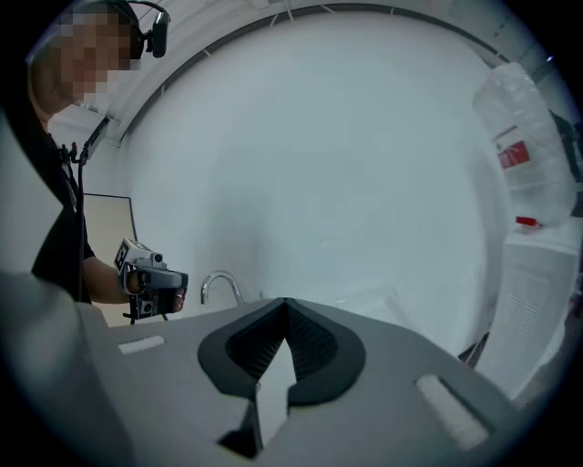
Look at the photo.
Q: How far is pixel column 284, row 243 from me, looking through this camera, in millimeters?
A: Roughly 466mm from the viewpoint.
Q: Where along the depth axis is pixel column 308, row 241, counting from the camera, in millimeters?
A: About 446mm.
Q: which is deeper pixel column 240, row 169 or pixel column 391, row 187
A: I think pixel column 240, row 169.
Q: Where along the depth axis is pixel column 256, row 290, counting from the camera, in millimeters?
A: Maybe 497mm.
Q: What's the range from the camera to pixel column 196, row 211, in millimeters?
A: 556mm from the camera.
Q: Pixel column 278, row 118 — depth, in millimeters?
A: About 453mm.
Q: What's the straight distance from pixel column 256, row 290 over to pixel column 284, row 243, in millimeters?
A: My estimate is 218mm.
